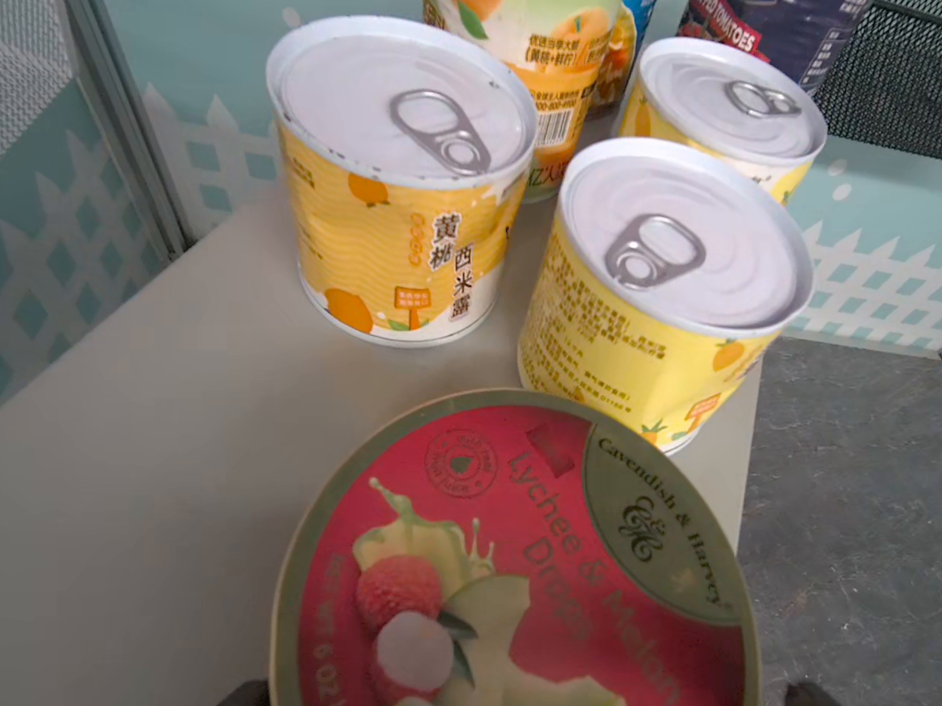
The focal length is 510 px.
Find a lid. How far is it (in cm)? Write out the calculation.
Position in the image: (685, 237)
Edges: (568, 171), (803, 305)
Apparent size = sqrt((803 - 568)^2 + (305 - 171)^2) = 271 px
Actual size: about 7.4 cm
Depth = focal length * actual size / apparent size = 510 * 7.4 / 271 = 13.9 cm
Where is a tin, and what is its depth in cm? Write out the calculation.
Position in the image: (403, 117)
Edges: (289, 197), (530, 155)
Apparent size = sqrt((530 - 289)^2 + (197 - 155)^2) = 245 px
Actual size: about 7.0 cm
Depth = focal length * actual size / apparent size = 510 * 7.0 / 245 = 14.6 cm
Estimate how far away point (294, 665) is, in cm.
8.4
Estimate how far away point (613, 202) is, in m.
0.143
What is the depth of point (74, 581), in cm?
12.2
